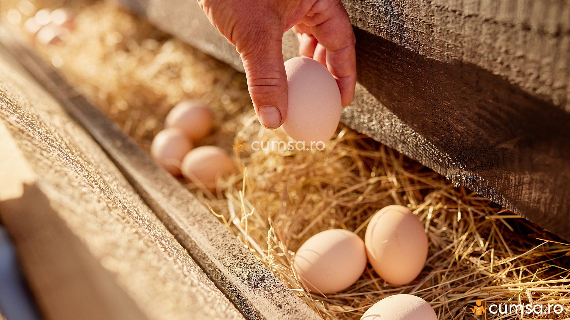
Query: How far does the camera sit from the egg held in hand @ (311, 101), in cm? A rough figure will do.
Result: Its depth is about 33cm.
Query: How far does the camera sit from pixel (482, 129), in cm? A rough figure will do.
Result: Its depth is about 29cm.
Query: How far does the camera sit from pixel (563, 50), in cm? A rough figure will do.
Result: Its depth is about 24cm.
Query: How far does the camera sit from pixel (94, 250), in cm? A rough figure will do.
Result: Its depth is about 25cm.
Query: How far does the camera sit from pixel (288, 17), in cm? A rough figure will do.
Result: Its depth is about 31cm.
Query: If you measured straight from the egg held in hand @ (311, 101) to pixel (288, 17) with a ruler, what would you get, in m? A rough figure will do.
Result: Close to 0.05m.
